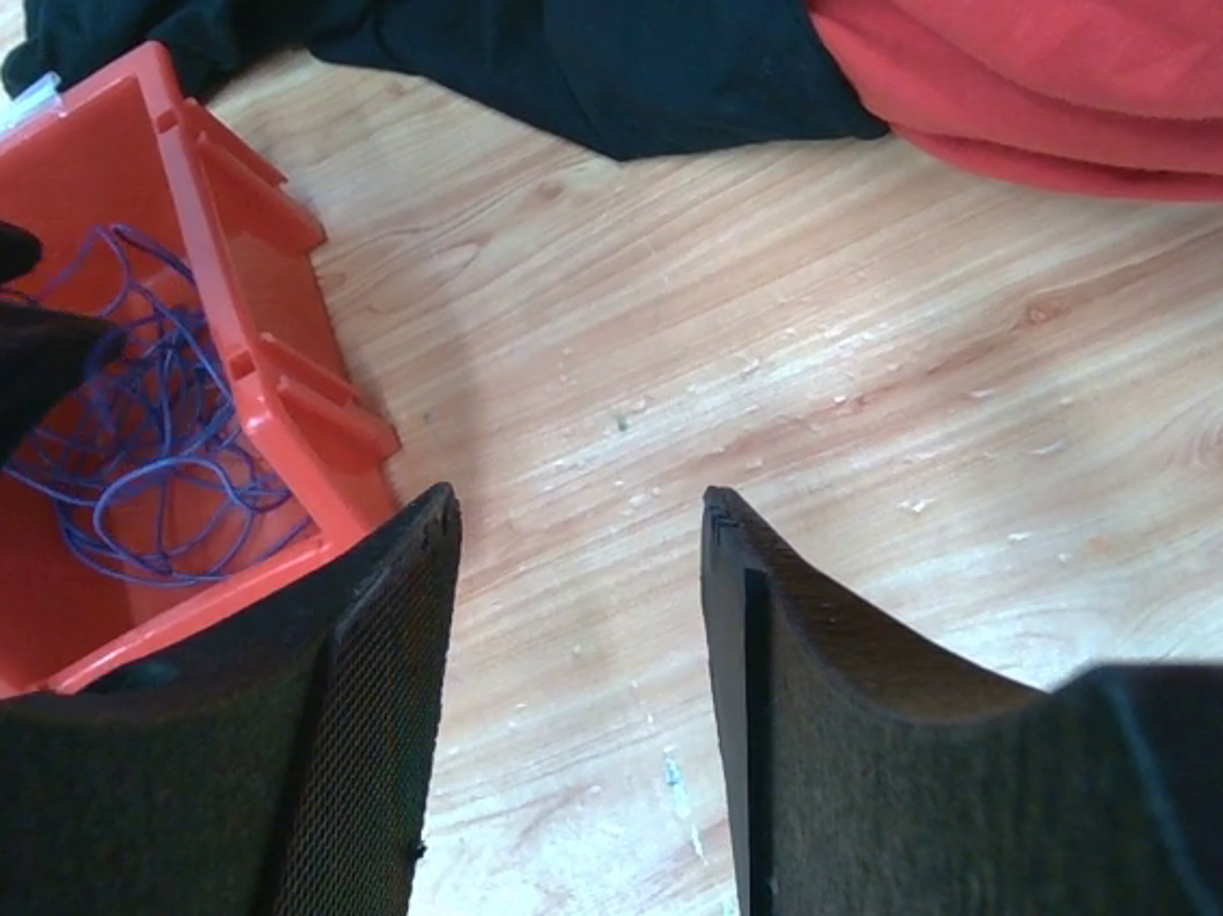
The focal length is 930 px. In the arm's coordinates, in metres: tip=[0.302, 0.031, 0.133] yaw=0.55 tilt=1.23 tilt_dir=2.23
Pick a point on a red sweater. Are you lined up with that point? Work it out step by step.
Red sweater: at (1198, 39)
Going straight down, the gripper lands at: (728, 607)
Gap right in the picture ≈ 0.106 m
Gap up in the picture ≈ 0.078 m
Picture right, in the arm's axes = (cos(yaw), sin(yaw)) = (cos(0.55), sin(0.55)) = (0.853, 0.523)
Picture up, in the arm's axes = (-sin(yaw), cos(yaw)) = (-0.523, 0.853)
Move = gap right × picture right + gap up × picture up = 0.106 × (0.853, 0.523) + 0.078 × (-0.523, 0.853) = (0.050, 0.122) m
Goal = tip + move = (0.302, 0.031) + (0.050, 0.122) = (0.352, 0.153) m
Distance to move = √(0.050² + 0.122²) = 0.132 m
Lined up (within 0.02 m)? 0.132 ≥ 0.02, so no
